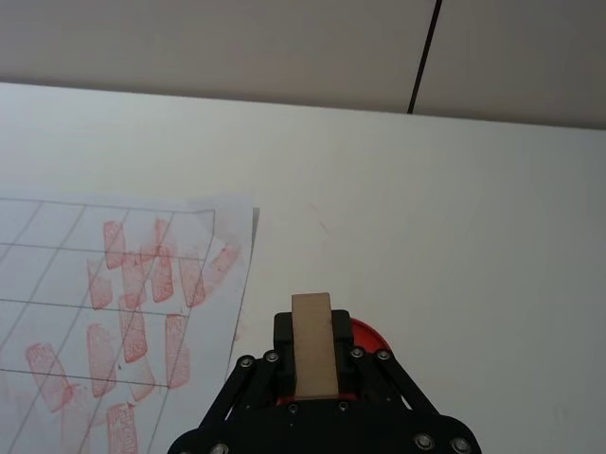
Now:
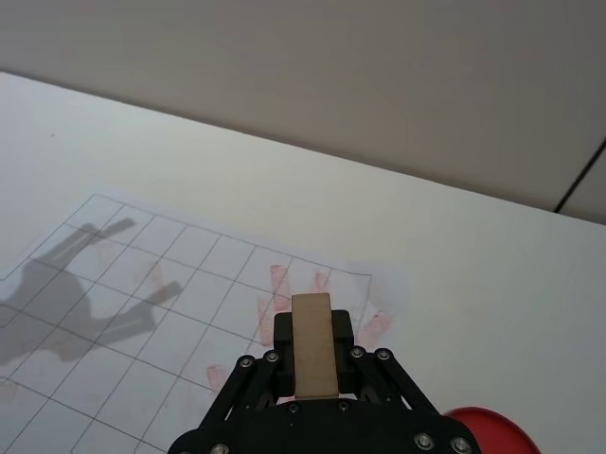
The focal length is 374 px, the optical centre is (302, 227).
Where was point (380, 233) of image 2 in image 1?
[225, 165]
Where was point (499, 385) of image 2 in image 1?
[355, 291]
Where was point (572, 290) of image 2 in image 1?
[423, 184]
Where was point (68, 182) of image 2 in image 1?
out of view
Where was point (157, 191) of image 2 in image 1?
out of view
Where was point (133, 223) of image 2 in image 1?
out of view
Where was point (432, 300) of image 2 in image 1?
[283, 222]
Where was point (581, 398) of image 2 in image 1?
[434, 284]
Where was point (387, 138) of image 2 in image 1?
[224, 64]
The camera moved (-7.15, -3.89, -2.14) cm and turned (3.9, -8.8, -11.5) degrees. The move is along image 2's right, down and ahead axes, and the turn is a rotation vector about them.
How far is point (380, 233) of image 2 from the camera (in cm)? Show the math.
Match in image 1: (225, 165)
Lens distortion: small
Without the rotation = (225, 165) rotated by (-3.9, 8.8, 11.5) degrees = (295, 184)
Disparity in x = 295 − 380 = -85 px
Pixels from centre = 295 − 302 = -7 px
Depth = (focal length × move right − pixels from centre × move ahead) / disparity = (374 × (-7.15) − (-7) × (-2.14)) / (-85) = (-2674.1 − 14.98) / (-85) = -2689.08 / (-85) = 31.6 cm
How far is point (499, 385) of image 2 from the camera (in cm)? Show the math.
Match in image 1: (355, 291)
Lens distortion: small
Without the rotation = (355, 291) rotated by (-3.9, 8.8, 11.5) degrees = (399, 336)
Disparity in x = 399 − 499 = -100 px
Pixels from centre = 399 − 302 = 97 px
Depth = (focal length × move right − pixels from centre × move ahead) / disparity = (374 × (-7.15) − 97 × (-2.14)) / (-100) = (-2674.1 − (-207.58)) / (-100) = -2466.52 / (-100) = 24.7 cm
